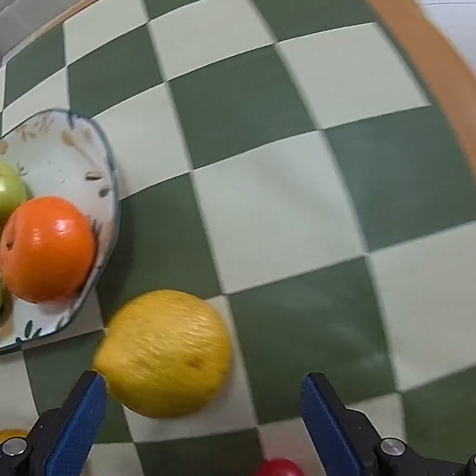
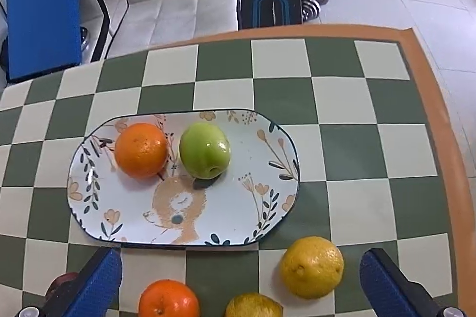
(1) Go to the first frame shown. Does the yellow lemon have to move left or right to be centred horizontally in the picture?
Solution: Right.
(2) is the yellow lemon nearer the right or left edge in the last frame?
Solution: Right.
